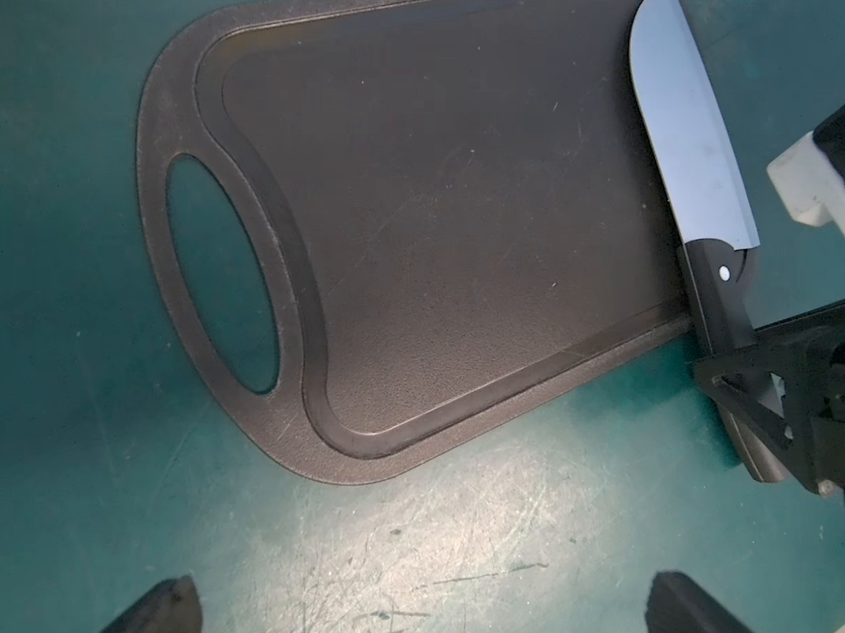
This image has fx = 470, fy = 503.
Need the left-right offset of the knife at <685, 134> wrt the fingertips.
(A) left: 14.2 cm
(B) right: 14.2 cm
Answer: B
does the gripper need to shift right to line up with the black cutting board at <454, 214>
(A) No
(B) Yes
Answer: B
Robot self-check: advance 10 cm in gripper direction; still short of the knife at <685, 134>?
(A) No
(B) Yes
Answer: B
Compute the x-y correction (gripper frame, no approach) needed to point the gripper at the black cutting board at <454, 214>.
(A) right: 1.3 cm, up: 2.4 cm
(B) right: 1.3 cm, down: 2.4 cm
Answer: A
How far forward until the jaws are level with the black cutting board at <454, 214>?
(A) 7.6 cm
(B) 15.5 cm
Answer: B
